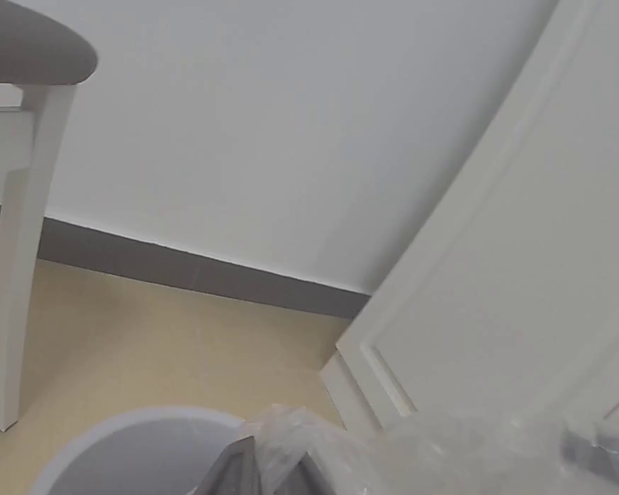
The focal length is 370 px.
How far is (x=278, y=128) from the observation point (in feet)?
2.146

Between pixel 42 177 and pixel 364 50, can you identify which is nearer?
pixel 42 177

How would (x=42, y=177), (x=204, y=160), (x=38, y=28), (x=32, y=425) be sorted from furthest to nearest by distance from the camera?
(x=204, y=160), (x=32, y=425), (x=42, y=177), (x=38, y=28)

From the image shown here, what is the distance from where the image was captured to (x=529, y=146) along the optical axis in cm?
50.1

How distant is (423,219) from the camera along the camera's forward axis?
944 millimetres

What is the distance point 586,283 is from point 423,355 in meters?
0.265

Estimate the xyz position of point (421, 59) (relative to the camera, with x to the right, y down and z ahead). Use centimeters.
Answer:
(23.3, -37.9, 69.0)

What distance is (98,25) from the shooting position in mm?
434

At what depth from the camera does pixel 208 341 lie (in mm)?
667

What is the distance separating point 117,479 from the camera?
23.0cm

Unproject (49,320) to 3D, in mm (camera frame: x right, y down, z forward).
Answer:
(-412, 118, 490)

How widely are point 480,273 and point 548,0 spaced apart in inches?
29.33

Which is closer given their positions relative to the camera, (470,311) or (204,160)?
(470,311)

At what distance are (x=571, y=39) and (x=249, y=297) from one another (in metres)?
0.798

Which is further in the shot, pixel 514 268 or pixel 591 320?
pixel 514 268

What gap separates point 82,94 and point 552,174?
70.3 centimetres

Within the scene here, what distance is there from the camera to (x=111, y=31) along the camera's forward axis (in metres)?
0.446

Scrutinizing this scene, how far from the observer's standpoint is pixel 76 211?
569 millimetres

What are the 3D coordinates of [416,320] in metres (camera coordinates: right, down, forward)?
(0.179, 0.120, 0.598)

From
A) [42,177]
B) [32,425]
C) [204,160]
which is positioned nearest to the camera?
[42,177]

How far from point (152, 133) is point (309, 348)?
565 millimetres

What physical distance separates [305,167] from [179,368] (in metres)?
0.445

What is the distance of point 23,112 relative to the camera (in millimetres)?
178
